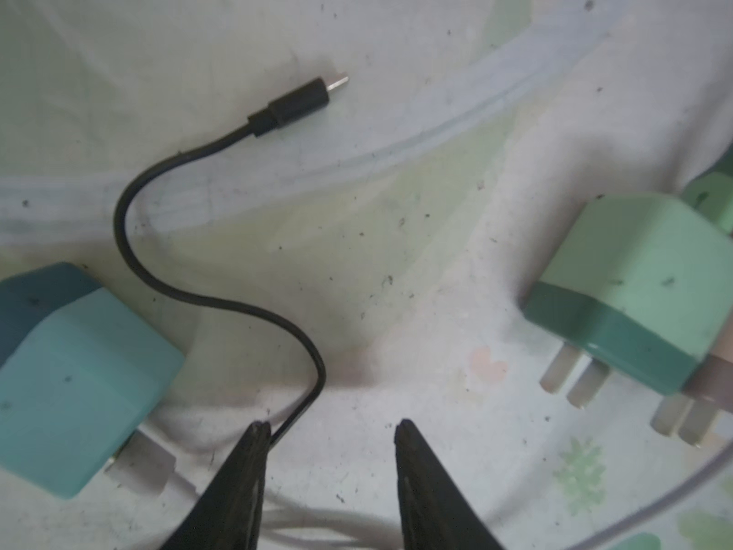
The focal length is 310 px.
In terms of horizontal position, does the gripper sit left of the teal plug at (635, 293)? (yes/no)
Yes

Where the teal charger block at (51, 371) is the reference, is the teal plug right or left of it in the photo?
Right

